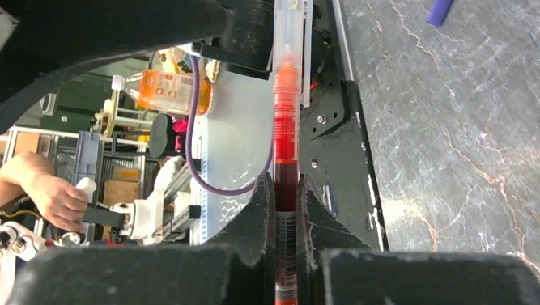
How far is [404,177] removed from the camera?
298 millimetres

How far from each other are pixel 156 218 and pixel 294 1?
3.026ft

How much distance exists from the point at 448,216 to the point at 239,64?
23.1 cm

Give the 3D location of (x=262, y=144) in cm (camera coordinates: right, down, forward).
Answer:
(-1.0, -1.3, 54.7)

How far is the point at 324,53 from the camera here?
398 mm

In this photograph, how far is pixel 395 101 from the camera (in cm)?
31.7

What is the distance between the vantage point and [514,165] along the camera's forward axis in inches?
8.61

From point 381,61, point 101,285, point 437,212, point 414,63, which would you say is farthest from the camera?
point 381,61

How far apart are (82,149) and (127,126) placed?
1.732 feet

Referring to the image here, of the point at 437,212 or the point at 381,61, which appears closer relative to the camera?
the point at 437,212

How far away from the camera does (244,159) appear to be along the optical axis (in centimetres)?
59.8

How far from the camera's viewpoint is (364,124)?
1.168ft

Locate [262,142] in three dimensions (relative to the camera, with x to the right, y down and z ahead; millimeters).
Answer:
(-10, -15, 547)

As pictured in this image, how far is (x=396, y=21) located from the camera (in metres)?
0.326

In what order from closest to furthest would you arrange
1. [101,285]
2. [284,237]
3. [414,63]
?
[101,285]
[284,237]
[414,63]

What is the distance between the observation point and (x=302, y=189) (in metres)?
0.122

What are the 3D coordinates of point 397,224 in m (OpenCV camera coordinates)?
(0.111, 0.063, 0.300)

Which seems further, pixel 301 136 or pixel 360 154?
pixel 301 136

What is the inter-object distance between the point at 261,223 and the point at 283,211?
11mm

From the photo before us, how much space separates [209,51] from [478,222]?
0.894 ft

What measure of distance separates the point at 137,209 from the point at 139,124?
3234 mm

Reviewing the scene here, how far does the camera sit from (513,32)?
0.227 metres

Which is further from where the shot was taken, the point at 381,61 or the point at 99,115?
the point at 99,115
